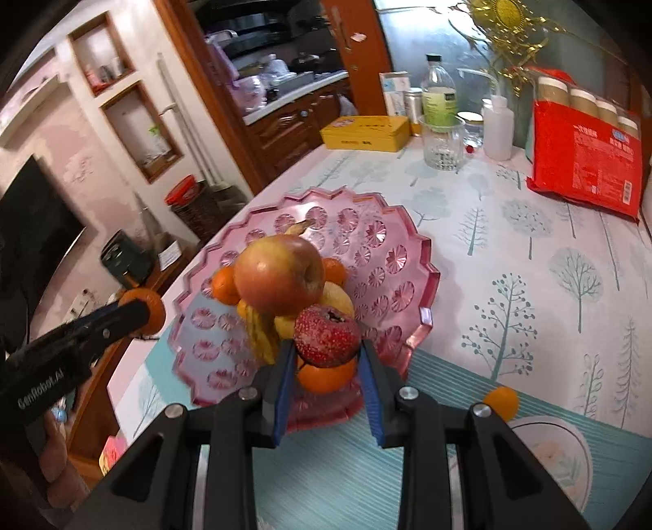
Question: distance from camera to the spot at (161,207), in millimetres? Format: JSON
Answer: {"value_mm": 1206}

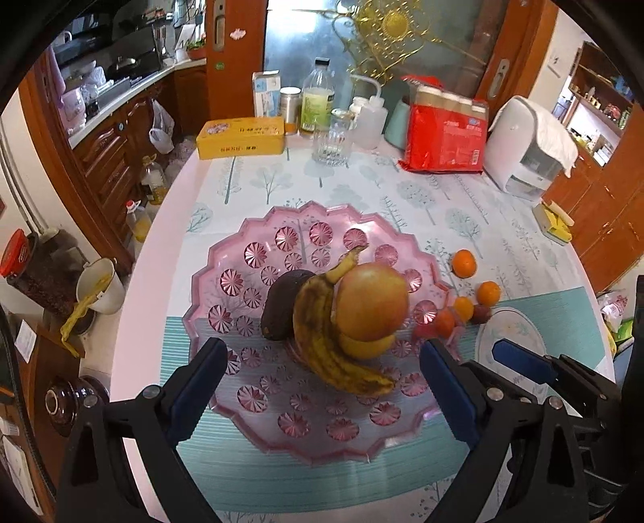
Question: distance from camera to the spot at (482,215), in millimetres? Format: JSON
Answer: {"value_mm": 460}

